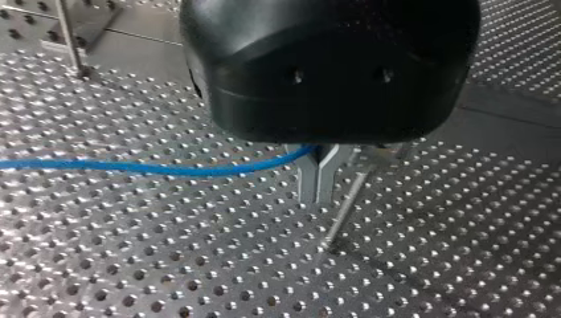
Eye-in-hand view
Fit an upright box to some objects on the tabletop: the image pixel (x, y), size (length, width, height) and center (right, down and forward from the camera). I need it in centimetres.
- metal rod: [343, 216], [1.2, 0.7, 9.4], [4.7, 4.2, 30.2] cm

